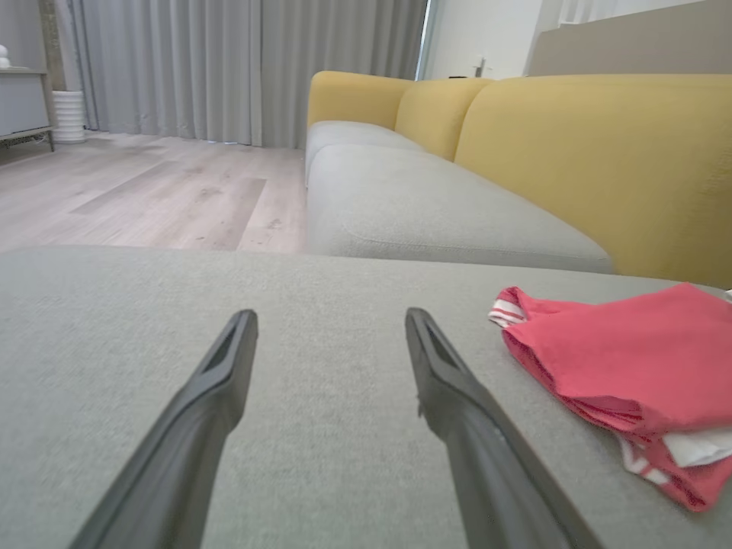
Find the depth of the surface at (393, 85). Close to 269 centimetres.
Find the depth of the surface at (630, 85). Close to 86 centimetres.
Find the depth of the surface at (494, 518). Close to 6 centimetres.
